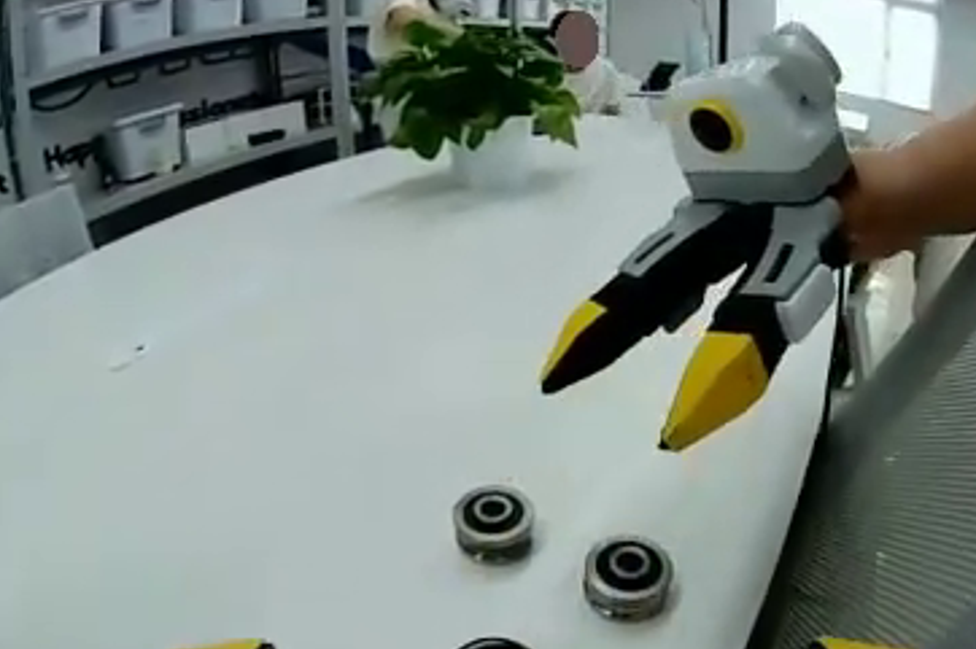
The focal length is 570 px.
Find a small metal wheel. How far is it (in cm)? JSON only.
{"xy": [632, 574], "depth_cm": 25.9}
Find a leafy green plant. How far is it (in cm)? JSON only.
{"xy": [481, 76], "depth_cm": 80.3}
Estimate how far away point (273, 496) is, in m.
0.317
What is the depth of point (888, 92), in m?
4.173
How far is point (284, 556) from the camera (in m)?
0.280
